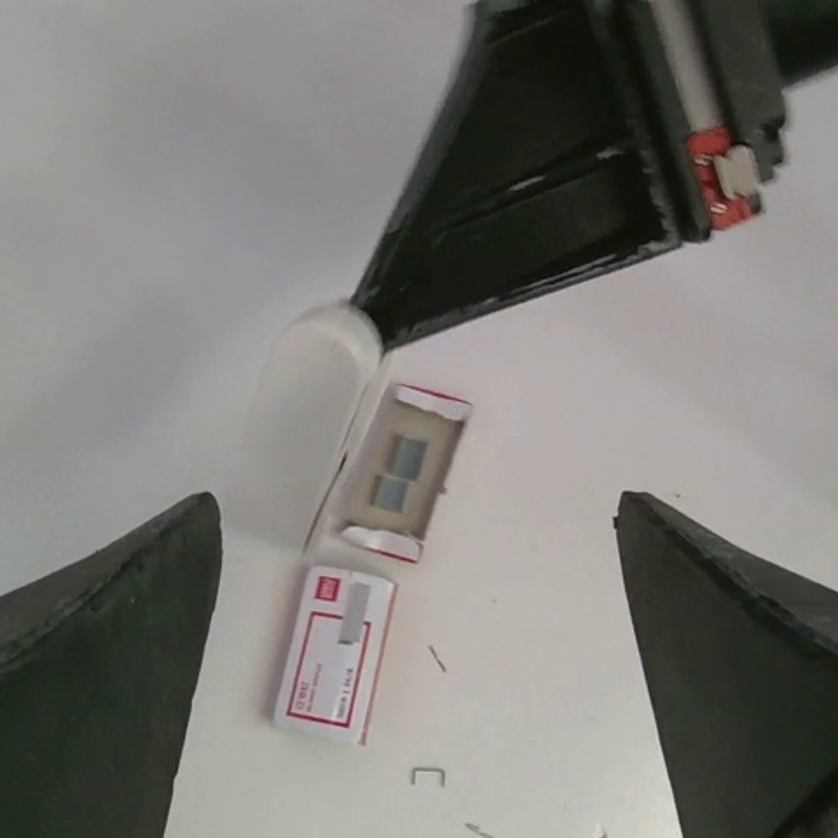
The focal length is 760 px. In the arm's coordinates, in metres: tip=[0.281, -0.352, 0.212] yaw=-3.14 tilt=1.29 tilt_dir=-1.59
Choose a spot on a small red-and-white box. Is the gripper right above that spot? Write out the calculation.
Small red-and-white box: pixel (329, 685)
Spot straight below the gripper: (389, 641)
Gap right in the picture ≈ -0.024 m
Gap up in the picture ≈ -0.018 m
Picture right, in the arm's axes = (cos(yaw), sin(yaw)) = (cos(-3.14), sin(-3.14)) = (-1.000, -0.002)
Picture up, in the arm's axes = (-sin(yaw), cos(yaw)) = (0.002, -1.000)
Move = gap right × picture right + gap up × picture up = -0.024 × (-1.000, -0.002) + (-0.018) × (0.002, -1.000) = (0.024, 0.018) m
Goal = tip + move = (0.281, -0.352) + (0.024, 0.018) = (0.305, -0.334) m
Length of the move = √(0.024² + 0.018²) = 0.030 m
Lined up (within 0.02 m)? 0.030 ≥ 0.02, so no
